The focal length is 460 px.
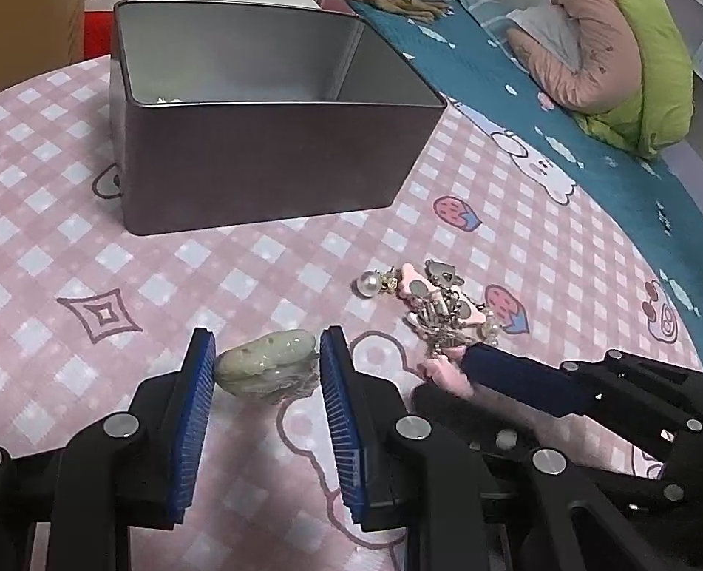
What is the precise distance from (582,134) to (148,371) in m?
1.455

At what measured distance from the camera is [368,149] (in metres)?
0.201

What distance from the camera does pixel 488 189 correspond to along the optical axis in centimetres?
30.2

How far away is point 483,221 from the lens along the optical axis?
0.913ft

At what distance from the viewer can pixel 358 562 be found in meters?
0.144

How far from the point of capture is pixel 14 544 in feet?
0.173

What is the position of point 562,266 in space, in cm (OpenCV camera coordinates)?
(14.2, -0.9, 28.4)

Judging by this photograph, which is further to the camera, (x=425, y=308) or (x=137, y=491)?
(x=425, y=308)

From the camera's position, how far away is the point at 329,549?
143 mm

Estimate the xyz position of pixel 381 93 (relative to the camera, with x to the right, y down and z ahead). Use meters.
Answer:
(0.020, -0.107, 0.242)

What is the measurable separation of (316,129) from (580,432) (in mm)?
200

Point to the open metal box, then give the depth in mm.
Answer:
(261, 174), 185 mm

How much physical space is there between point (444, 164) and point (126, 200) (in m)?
0.209

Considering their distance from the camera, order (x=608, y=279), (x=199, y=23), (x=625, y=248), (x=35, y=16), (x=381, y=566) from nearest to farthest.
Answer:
(x=381, y=566) < (x=199, y=23) < (x=608, y=279) < (x=625, y=248) < (x=35, y=16)

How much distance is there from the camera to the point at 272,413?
16.5 centimetres

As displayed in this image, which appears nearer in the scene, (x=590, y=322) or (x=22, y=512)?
(x=22, y=512)

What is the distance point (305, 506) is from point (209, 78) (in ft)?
0.731

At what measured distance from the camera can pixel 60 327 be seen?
14.7 cm
